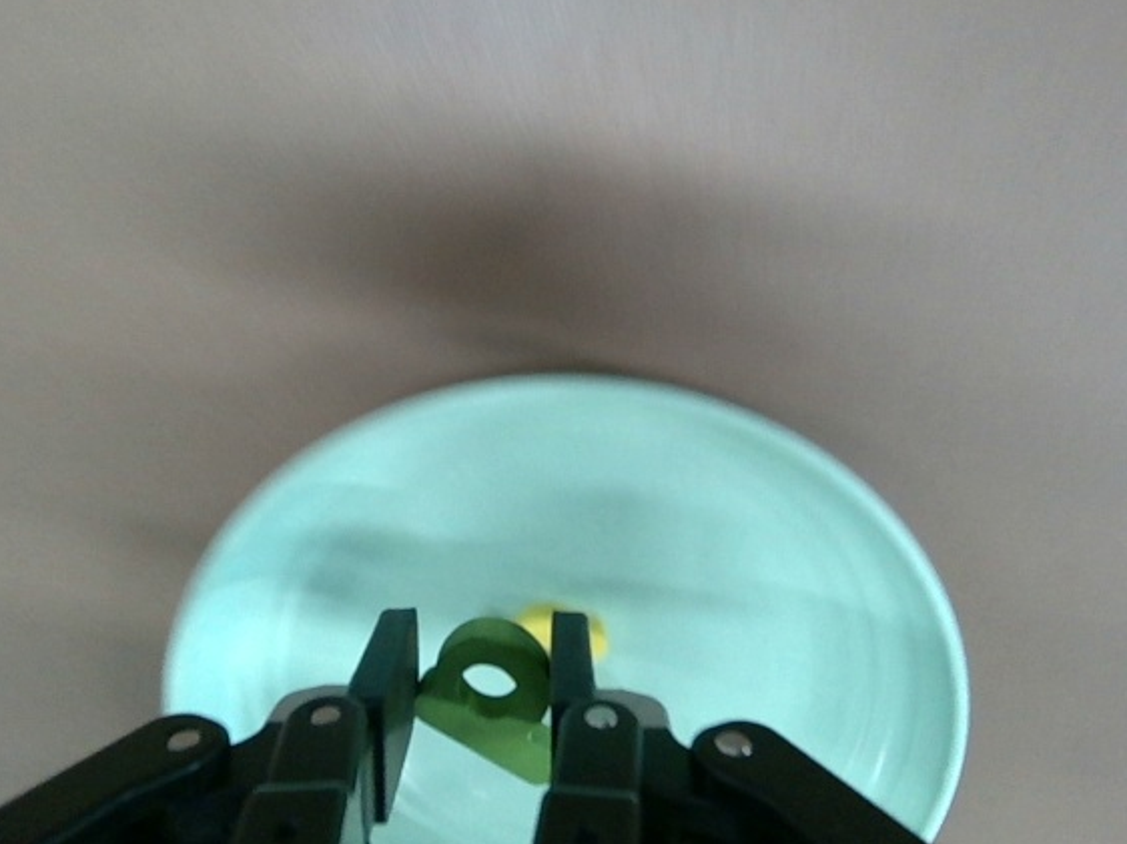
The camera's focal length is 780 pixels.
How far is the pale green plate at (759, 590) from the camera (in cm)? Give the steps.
Real size ≈ 17.5 cm
Edge pixels: (224, 529), (956, 634)
Apparent size = √((956 − 224)² + (634 − 529)²) = 739 px
Distance from the camera = focal length × real size / apparent size = 780 × 17.5 / 739 = 18.5 cm
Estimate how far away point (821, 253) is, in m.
0.181
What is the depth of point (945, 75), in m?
0.169
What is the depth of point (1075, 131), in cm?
17.2
